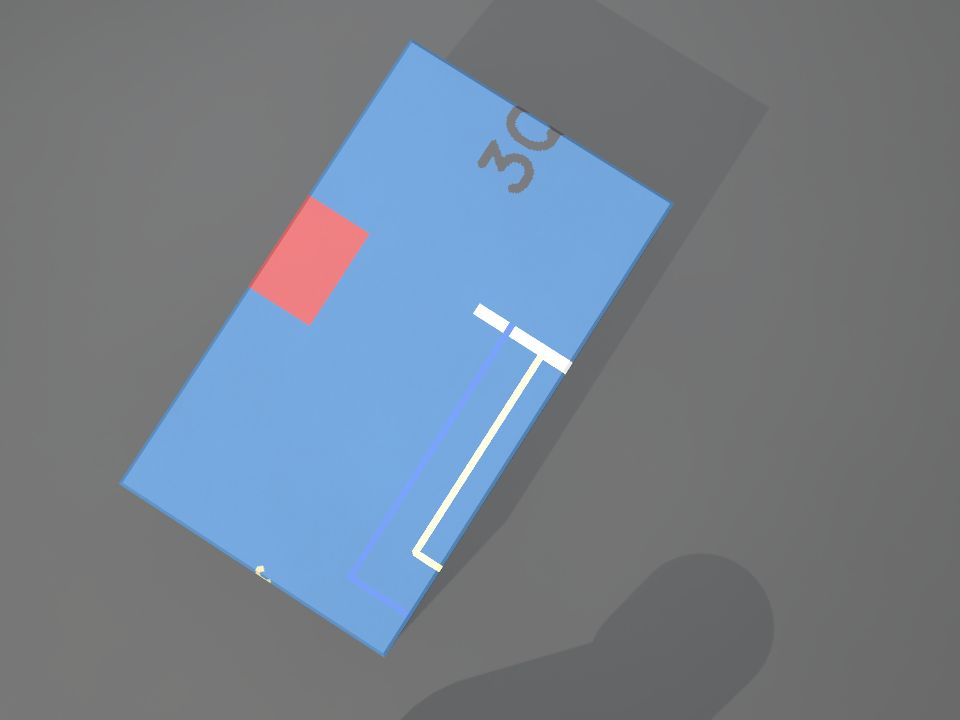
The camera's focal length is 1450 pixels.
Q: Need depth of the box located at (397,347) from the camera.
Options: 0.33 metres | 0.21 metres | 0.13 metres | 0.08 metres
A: 0.33 metres
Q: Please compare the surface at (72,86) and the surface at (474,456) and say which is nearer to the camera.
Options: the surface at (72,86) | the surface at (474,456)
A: the surface at (474,456)
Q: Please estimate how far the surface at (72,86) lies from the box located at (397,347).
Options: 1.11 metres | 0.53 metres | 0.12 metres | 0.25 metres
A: 0.12 metres
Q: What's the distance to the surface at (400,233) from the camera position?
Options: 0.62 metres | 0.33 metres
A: 0.33 metres
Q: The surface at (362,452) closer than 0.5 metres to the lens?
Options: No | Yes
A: Yes
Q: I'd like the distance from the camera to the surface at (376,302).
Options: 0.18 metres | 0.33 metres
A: 0.33 metres
